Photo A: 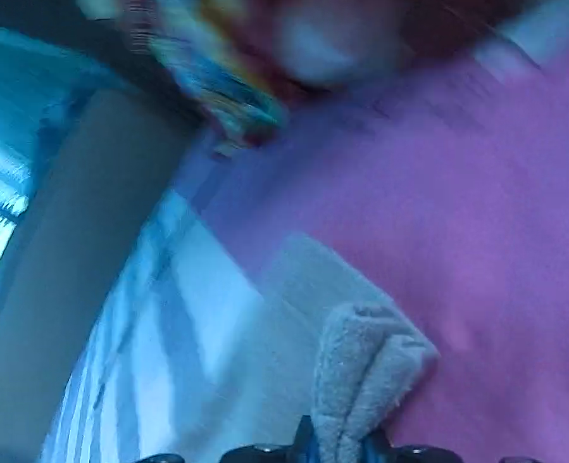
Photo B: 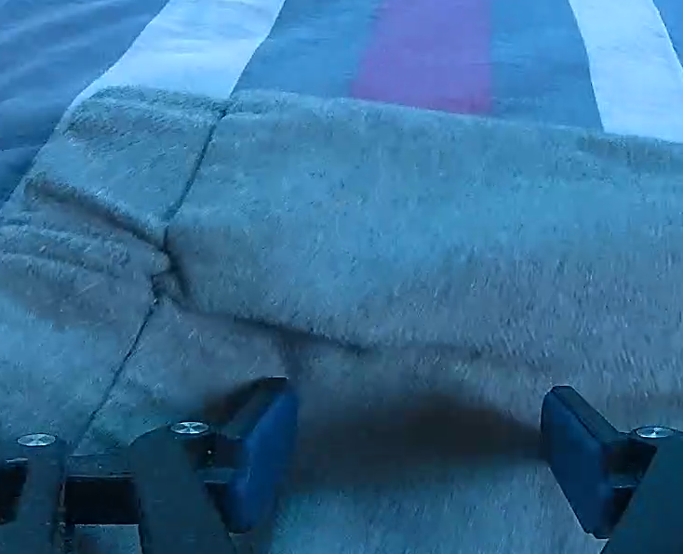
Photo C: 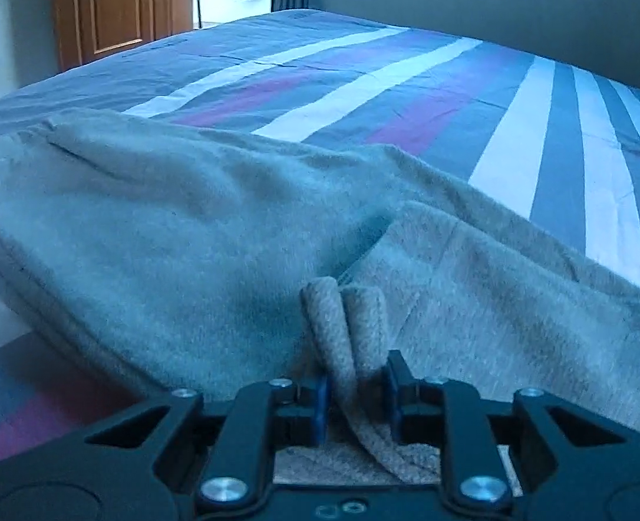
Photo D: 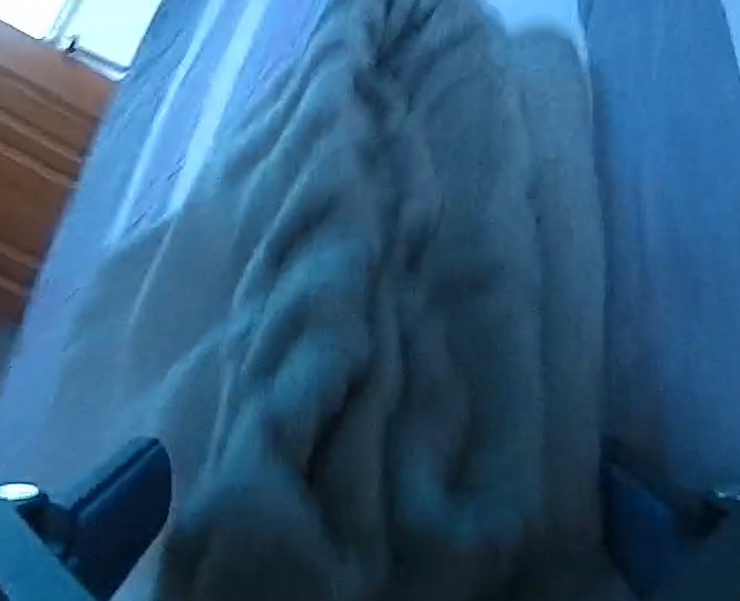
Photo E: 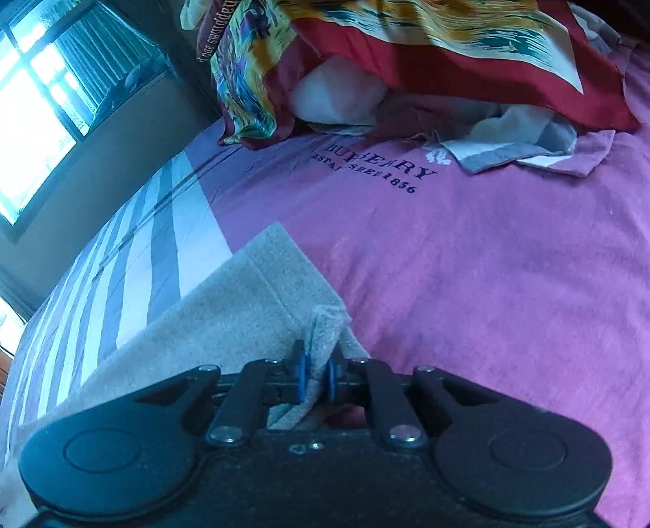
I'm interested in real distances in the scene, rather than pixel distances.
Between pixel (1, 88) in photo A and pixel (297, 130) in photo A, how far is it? about 231.0 cm
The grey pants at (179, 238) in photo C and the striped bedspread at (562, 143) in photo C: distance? about 47.6 cm
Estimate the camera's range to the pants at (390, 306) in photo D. about 13.7 cm
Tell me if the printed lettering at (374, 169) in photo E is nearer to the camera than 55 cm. yep
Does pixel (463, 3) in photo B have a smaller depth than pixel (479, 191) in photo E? nope
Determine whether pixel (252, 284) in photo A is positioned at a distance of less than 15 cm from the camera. nope
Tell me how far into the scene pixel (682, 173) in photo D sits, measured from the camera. about 14.9 cm
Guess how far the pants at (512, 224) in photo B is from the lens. about 17.9 cm
